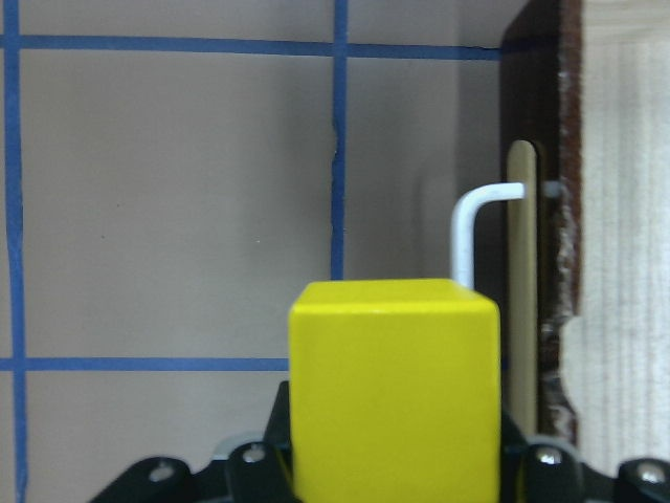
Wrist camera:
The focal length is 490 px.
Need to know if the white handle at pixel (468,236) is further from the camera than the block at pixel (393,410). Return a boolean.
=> True
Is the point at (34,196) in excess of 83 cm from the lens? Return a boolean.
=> False
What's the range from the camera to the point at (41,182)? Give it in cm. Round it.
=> 36 cm from the camera.
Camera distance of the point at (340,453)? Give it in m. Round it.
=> Its depth is about 0.12 m.
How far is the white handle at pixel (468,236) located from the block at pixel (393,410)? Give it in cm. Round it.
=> 15 cm or so.
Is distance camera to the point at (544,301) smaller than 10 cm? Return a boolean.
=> False
